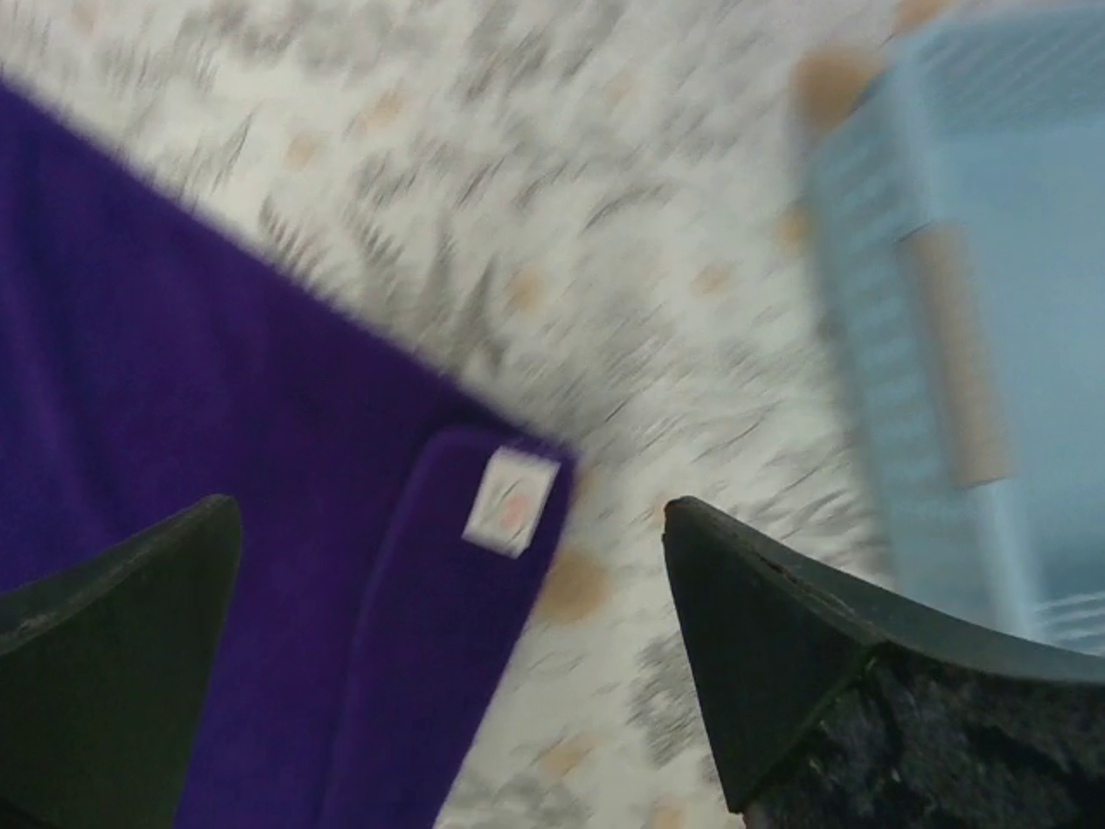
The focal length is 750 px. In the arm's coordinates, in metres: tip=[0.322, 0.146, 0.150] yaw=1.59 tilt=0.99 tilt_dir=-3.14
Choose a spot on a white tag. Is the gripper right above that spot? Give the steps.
White tag: at (520, 474)
Spot straight below the gripper: (442, 506)
Gap right in the picture: about 0.030 m
Gap up in the picture: about 0.012 m
Picture right, in the arm's axes = (cos(yaw), sin(yaw)) = (cos(1.59), sin(1.59)) = (-0.019, 1.000)
Picture up, in the arm's axes = (-sin(yaw), cos(yaw)) = (-1.000, -0.019)
Move = gap right * picture right + gap up * picture up = 0.030 * (-0.019, 1.000) + 0.012 * (-1.000, -0.019) = (-0.013, 0.030) m
Goal = tip + move = (0.322, 0.146) + (-0.013, 0.030) = (0.309, 0.176) m
Distance to move = sqrt((-0.013)^2 + 0.030^2) = 0.033 m
Lined up (within 0.02 m)? 0.033 >= 0.02, so no
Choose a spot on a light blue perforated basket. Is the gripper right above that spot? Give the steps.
Light blue perforated basket: at (993, 194)
Spot straight below the gripper: (442, 506)
Gap right in the picture: about 0.232 m
Gap up in the picture: about 0.132 m
Picture right, in the arm's axes = (cos(yaw), sin(yaw)) = (cos(1.59), sin(1.59)) = (-0.019, 1.000)
Picture up, in the arm's axes = (-sin(yaw), cos(yaw)) = (-1.000, -0.019)
Move = gap right * picture right + gap up * picture up = 0.232 * (-0.019, 1.000) + 0.132 * (-1.000, -0.019) = (-0.136, 0.229) m
Goal = tip + move = (0.322, 0.146) + (-0.136, 0.229) = (0.186, 0.375) m
Distance to move = sqrt((-0.136)^2 + 0.229^2) = 0.266 m
Lined up (within 0.02 m)? 0.266 >= 0.02, so no
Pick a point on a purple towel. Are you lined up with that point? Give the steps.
Purple towel: at (23, 367)
Spot straight below the gripper: (442, 506)
Gap right in the picture: about -0.166 m
Gap up in the picture: about 0.053 m
Picture right, in the arm's axes = (cos(yaw), sin(yaw)) = (cos(1.59), sin(1.59)) = (-0.019, 1.000)
Picture up, in the arm's axes = (-sin(yaw), cos(yaw)) = (-1.000, -0.019)
Move = gap right * picture right + gap up * picture up = -0.166 * (-0.019, 1.000) + 0.053 * (-1.000, -0.019) = (-0.050, -0.167) m
Goal = tip + move = (0.322, 0.146) + (-0.050, -0.167) = (0.272, -0.021) m
Distance to move = sqrt((-0.050)^2 + (-0.167)^2) = 0.174 m
Lined up (within 0.02 m)? 0.174 >= 0.02, so no
